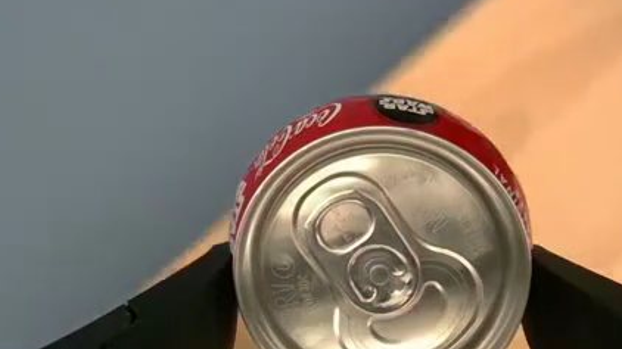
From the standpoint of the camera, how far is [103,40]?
0.865 ft

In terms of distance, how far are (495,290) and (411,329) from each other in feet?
0.058

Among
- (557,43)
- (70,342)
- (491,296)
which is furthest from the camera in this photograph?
(557,43)

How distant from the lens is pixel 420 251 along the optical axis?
90mm

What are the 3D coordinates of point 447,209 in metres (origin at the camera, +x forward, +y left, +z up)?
(0.089, -0.026, -0.007)

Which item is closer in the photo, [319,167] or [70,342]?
[70,342]

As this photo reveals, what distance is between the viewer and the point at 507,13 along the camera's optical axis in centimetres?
24.6

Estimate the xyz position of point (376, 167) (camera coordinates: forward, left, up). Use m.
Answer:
(0.089, -0.012, 0.001)

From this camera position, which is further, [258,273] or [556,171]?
[556,171]

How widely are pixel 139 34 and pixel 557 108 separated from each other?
23.0 centimetres

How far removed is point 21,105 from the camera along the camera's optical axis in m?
0.257

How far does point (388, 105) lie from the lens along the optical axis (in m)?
0.096

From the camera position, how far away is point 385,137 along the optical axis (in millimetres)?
88

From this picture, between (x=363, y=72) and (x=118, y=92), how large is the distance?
13.8 centimetres

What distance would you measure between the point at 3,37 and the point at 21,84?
0.083 feet

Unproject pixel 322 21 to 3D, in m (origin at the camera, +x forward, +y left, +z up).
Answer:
(0.282, -0.007, 0.090)

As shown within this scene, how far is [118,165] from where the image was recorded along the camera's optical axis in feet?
0.872

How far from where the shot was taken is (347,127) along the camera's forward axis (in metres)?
0.090

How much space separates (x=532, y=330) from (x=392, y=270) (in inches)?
1.28

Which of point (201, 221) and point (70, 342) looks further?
point (201, 221)

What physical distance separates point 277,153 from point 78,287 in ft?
0.714

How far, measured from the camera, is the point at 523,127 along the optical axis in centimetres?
24.8

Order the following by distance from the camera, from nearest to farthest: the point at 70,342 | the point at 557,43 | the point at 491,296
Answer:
the point at 70,342 < the point at 491,296 < the point at 557,43
